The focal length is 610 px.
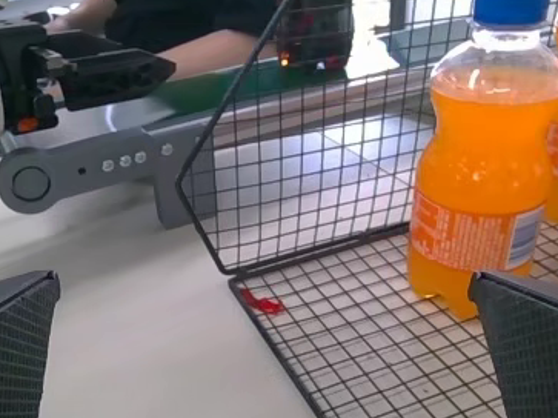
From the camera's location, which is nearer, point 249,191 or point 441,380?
point 441,380

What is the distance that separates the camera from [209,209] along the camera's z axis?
43.2cm

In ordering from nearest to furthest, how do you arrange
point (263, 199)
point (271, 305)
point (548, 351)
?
1. point (548, 351)
2. point (271, 305)
3. point (263, 199)

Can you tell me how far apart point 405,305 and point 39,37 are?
25.9cm

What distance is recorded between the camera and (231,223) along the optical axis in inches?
16.87

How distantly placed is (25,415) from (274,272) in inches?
11.75

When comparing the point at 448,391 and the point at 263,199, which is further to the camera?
the point at 263,199

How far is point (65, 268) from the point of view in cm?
38.8

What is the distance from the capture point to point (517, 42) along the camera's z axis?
0.275 meters

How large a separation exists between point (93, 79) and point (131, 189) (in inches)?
5.26

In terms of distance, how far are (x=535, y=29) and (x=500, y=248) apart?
98 millimetres

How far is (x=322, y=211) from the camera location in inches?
17.14

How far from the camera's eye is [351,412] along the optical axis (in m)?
0.275

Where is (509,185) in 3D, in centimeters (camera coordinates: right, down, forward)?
(10.4, -1.0, 29.1)

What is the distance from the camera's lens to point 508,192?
0.292m

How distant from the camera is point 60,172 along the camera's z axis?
363 millimetres

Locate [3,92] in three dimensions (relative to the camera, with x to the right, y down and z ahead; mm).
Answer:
(-156, -67, 335)

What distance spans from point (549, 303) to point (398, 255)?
304mm

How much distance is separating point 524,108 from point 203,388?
7.59 inches

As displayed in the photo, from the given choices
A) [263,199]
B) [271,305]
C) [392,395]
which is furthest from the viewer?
[263,199]

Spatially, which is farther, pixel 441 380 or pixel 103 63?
pixel 103 63

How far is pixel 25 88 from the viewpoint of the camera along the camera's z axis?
0.343 meters

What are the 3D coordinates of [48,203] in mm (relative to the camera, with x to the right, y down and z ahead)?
(-143, -4, 366)
